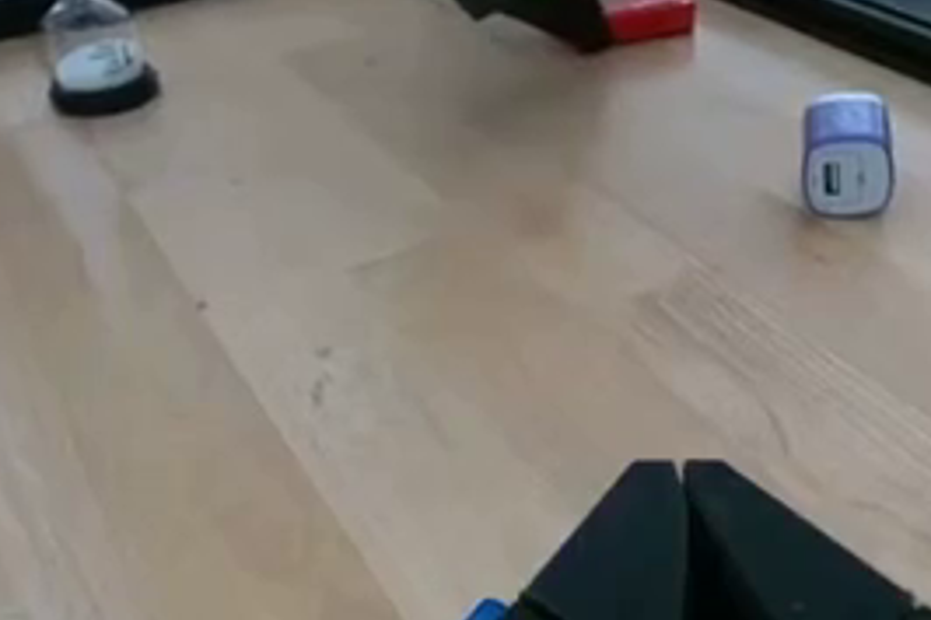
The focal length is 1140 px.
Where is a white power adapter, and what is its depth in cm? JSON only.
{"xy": [845, 124], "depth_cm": 37.2}
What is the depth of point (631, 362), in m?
0.319
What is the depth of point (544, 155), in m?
0.430
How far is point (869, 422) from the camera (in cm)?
29.3
